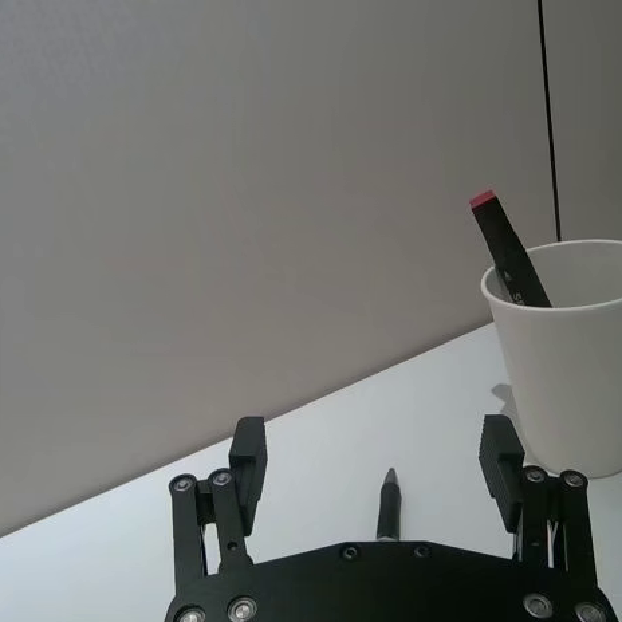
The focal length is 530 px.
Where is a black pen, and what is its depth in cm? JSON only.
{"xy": [519, 280], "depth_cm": 29.1}
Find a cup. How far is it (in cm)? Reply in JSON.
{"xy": [578, 355], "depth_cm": 25.0}
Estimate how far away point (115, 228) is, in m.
0.342
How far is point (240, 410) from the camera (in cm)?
42.0
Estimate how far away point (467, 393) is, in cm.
39.3
